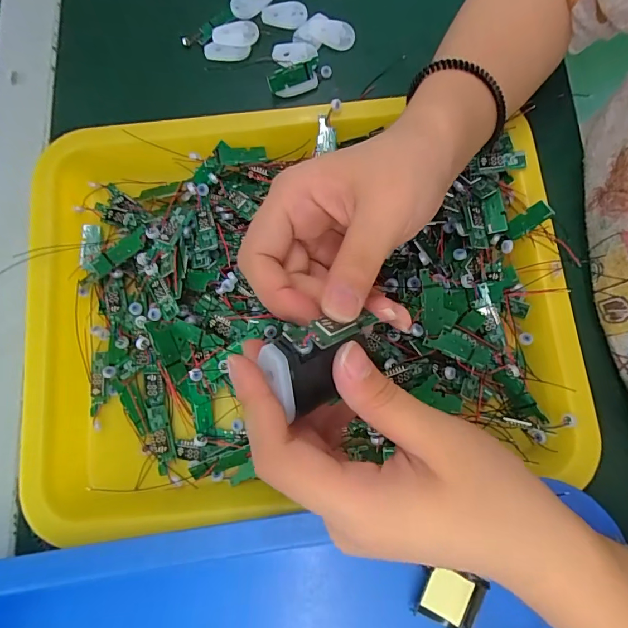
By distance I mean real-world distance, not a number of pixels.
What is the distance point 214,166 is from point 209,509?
21.7 centimetres

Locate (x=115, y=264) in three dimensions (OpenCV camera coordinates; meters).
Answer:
(-0.132, -0.033, 0.275)

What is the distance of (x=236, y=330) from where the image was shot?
0.263 metres

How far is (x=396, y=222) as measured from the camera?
0.543ft

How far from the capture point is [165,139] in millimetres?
281

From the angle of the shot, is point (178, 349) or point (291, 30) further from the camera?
point (291, 30)

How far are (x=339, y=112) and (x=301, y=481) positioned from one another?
239 mm

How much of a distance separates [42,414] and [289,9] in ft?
1.139

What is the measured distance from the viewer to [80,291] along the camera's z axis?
27.8cm

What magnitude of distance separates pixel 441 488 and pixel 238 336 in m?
0.160

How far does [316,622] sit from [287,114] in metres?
0.319

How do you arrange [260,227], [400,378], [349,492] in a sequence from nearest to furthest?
[349,492], [260,227], [400,378]

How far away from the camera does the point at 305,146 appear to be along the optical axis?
28.6 centimetres

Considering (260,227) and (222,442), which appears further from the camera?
(222,442)

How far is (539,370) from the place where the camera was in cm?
25.5

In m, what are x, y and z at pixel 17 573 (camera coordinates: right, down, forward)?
(-0.155, 0.135, 0.216)

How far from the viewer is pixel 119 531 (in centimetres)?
22.6

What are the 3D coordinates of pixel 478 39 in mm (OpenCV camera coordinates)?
(102, -170, 257)

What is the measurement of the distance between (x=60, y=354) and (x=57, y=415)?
39 mm

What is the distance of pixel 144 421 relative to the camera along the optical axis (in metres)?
0.265

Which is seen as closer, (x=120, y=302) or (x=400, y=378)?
(x=400, y=378)

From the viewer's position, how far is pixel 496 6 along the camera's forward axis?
0.823 ft

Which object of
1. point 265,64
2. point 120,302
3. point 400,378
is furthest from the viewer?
point 265,64
